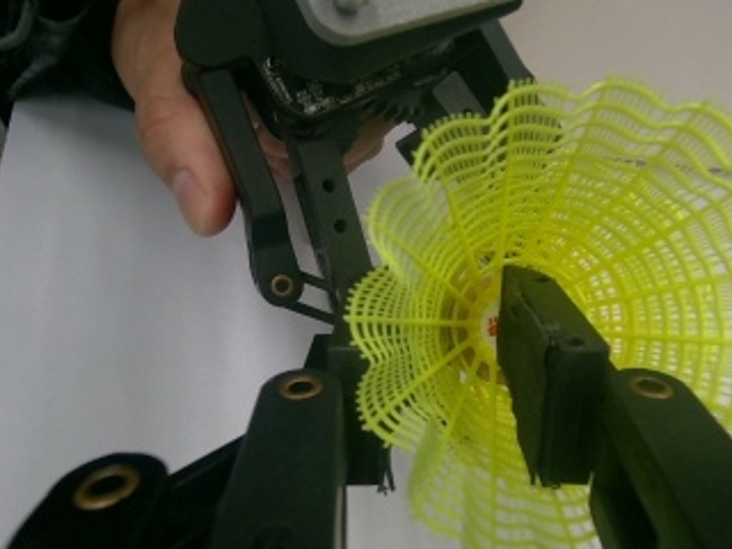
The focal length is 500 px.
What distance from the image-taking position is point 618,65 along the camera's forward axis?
0.213 m

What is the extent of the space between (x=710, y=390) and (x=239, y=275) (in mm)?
178

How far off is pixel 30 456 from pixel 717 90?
0.325m

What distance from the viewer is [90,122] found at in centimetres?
23.6

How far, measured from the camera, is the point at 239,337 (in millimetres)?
209

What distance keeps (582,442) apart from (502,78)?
101 mm

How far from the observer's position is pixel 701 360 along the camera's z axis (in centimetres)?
9.4

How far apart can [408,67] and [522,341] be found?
0.261ft

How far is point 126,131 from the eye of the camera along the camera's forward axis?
23.7cm

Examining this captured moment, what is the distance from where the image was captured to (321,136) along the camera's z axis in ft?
0.416

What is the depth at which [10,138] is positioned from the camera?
0.742 feet

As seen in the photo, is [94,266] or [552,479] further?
[94,266]

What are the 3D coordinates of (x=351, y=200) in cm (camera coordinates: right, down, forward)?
(-0.3, -1.9, 12.6)

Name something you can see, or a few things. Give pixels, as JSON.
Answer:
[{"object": "skirt wall", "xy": [655, 250]}]

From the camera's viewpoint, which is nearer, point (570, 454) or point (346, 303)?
point (570, 454)

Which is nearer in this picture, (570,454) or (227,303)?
(570,454)

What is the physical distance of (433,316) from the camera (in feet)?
0.347

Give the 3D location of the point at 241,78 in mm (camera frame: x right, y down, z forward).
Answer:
(-29, -46, 120)
